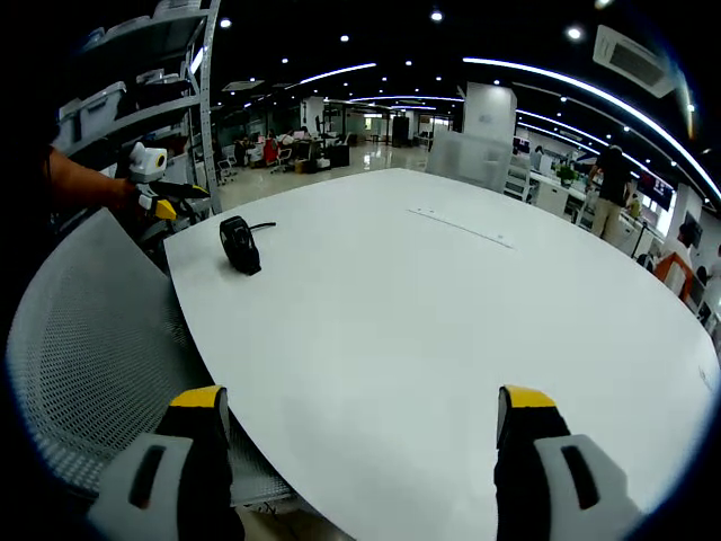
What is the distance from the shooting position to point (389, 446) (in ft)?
0.565

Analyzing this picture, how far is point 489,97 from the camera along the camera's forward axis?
3.924 m

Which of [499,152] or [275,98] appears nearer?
[499,152]

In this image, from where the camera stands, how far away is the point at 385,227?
0.538 metres

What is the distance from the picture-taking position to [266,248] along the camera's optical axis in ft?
1.475

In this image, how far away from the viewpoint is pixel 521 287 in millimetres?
363

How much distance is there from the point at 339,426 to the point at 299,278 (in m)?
0.240

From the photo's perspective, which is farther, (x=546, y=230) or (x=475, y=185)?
(x=475, y=185)

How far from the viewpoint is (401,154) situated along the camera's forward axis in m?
4.951

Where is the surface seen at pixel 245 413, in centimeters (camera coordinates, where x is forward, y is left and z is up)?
(18.7, 11.8, -13.3)

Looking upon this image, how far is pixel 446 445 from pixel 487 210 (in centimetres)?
73.9

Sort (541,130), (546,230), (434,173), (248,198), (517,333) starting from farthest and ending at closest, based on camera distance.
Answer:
(541,130) > (248,198) > (434,173) > (546,230) > (517,333)

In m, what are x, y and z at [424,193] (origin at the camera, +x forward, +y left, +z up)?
(0.800, -0.213, 0.305)

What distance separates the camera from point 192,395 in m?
0.085

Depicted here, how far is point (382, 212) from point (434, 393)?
0.495m

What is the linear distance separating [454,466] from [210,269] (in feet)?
1.564

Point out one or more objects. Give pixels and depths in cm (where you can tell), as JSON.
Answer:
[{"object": "mesh chair", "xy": [90, 351]}, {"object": "tape measure", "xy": [239, 244], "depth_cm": 35.4}]

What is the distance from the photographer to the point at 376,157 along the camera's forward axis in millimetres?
4785
